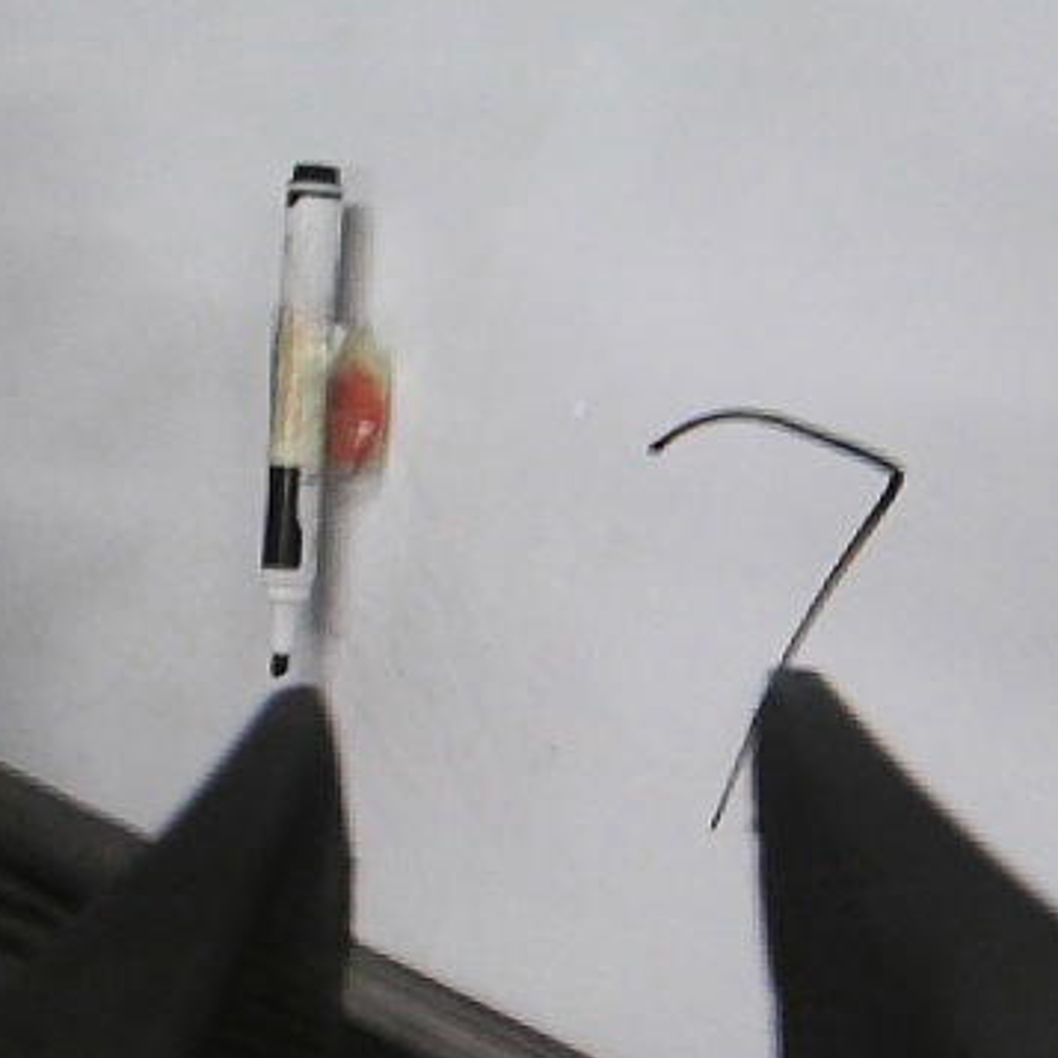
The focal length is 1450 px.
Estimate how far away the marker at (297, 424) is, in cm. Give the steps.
Physical size ≈ 14.7 cm
Edges: (278, 677), (317, 163)
Size in the image = √((317 - 278)² + (677 - 163)²) = 515 px
Depth = focal length · physical size / size in the image = 1450 · 14.7 / 515 = 41.4 cm
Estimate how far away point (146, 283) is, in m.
0.467
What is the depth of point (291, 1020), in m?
0.094
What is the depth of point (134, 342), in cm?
46.9
